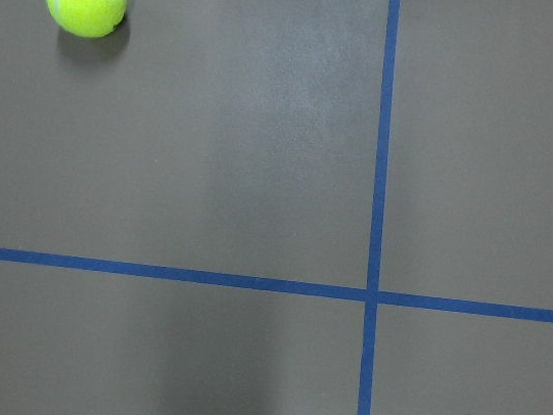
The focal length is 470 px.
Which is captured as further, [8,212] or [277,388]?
[8,212]

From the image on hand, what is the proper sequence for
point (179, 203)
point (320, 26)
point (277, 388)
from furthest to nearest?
point (320, 26)
point (179, 203)
point (277, 388)

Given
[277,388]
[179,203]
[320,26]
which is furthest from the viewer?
[320,26]

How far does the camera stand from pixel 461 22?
43.3cm

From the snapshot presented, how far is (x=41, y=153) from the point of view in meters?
0.421

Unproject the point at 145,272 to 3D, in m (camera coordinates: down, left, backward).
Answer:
(0.055, 0.111, -0.400)

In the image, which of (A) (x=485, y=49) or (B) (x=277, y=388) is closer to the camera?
(B) (x=277, y=388)

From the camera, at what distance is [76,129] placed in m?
0.425

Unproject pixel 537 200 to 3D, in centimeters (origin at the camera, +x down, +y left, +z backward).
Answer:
(-0.6, -22.1, -40.2)

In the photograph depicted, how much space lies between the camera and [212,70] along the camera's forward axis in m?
0.433

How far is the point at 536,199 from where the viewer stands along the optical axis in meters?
0.402

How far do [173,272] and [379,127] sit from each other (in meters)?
0.219

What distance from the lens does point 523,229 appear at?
15.68 inches

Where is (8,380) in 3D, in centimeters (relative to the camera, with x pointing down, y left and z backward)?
(14.2, 22.0, -38.4)

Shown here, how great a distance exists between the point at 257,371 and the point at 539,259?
0.251 m

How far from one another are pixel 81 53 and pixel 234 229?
0.220m

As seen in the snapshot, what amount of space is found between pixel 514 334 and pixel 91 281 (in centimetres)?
35.3

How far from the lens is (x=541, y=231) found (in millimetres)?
398

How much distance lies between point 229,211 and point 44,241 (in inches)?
6.37

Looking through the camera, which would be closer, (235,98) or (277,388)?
(277,388)

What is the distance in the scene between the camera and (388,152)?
0.413 metres

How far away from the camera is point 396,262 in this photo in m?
0.396

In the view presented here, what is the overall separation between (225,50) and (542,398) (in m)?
0.397
